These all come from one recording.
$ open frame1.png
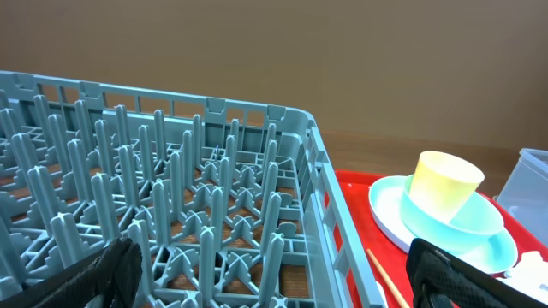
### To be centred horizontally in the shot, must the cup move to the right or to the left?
Left

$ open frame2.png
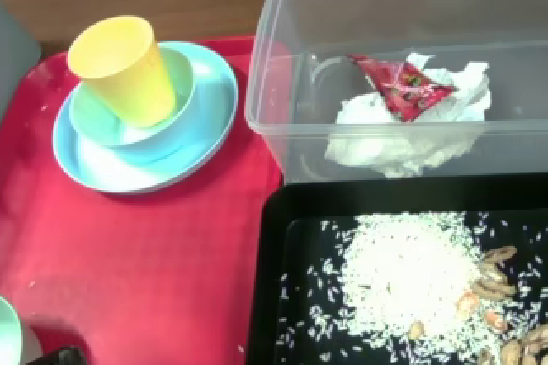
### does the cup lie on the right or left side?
Left

